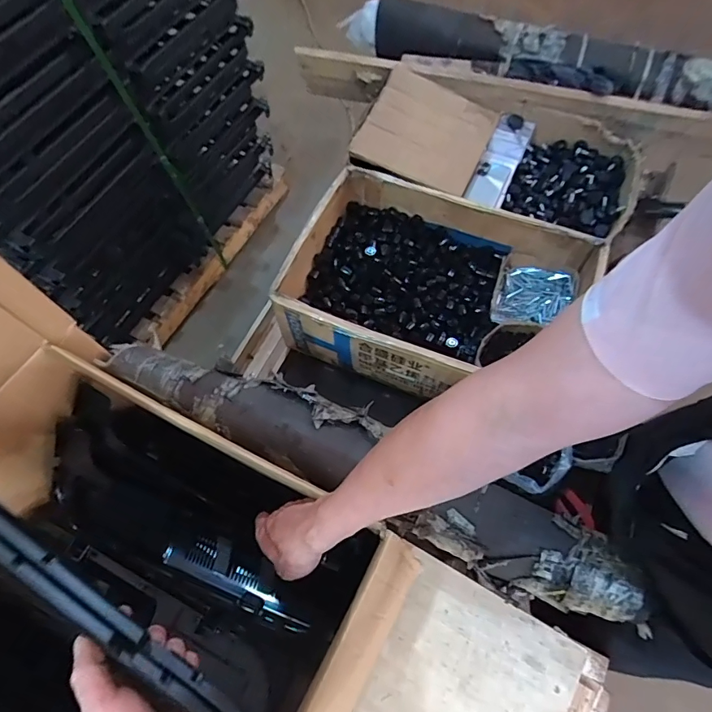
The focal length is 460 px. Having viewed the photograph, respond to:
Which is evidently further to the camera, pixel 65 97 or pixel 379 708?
pixel 65 97

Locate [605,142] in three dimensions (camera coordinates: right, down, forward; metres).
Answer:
(0.529, -0.451, 0.977)

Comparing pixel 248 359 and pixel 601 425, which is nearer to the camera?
pixel 601 425

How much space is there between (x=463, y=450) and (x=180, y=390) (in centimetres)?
48.5

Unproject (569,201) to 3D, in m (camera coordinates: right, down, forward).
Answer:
(0.452, -0.325, 0.973)

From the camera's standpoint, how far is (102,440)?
0.690 meters

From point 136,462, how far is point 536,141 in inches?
40.88

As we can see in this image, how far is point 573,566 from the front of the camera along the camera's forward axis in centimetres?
56.9

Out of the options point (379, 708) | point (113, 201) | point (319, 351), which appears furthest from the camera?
point (113, 201)

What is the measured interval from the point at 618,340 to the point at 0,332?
686 millimetres

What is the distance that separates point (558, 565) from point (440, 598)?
0.761ft

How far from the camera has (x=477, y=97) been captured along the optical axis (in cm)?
106.9

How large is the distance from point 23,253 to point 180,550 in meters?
0.928

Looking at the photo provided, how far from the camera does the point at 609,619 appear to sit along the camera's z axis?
58.3cm

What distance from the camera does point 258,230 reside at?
2.085 m

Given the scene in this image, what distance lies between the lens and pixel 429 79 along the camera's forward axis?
1.071 m

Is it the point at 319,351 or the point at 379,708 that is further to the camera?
the point at 319,351

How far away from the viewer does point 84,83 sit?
113.5cm

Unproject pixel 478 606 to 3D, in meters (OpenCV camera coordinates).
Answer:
(0.198, 0.406, 0.720)

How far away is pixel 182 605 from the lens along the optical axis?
65.1 cm

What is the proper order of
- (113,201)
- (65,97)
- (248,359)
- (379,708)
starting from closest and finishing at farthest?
(379,708) → (248,359) → (65,97) → (113,201)

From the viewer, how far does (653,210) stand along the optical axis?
3.373 ft

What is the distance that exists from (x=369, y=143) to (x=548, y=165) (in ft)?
1.334
